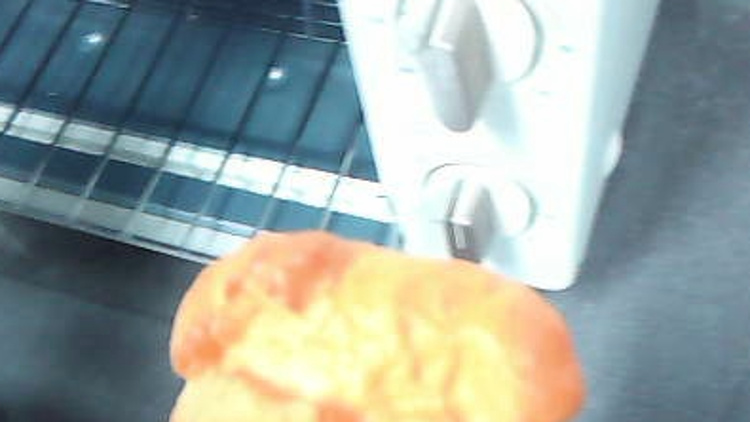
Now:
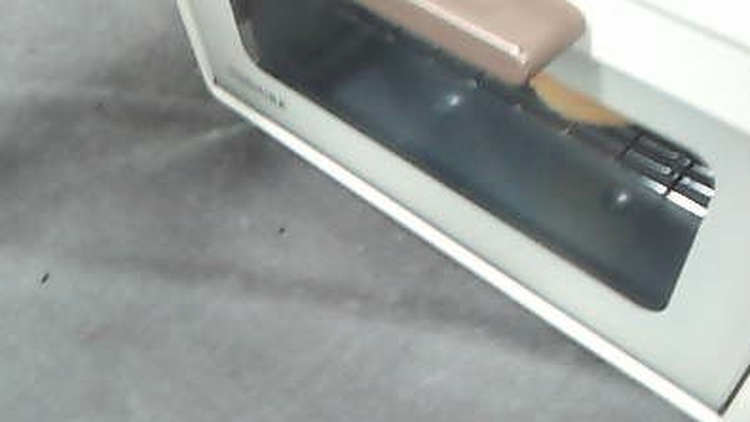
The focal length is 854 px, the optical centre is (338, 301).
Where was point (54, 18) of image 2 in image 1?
out of view
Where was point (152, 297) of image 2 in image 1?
out of view
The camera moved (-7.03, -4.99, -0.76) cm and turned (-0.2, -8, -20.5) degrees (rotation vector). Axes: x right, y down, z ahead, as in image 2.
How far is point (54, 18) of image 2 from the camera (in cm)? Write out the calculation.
Match in image 1: out of view, so can't triangulate
Depth by eye ≈ 55.5 cm
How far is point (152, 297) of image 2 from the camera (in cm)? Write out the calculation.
Match in image 1: out of view, so can't triangulate
Depth by eye ≈ 43.2 cm
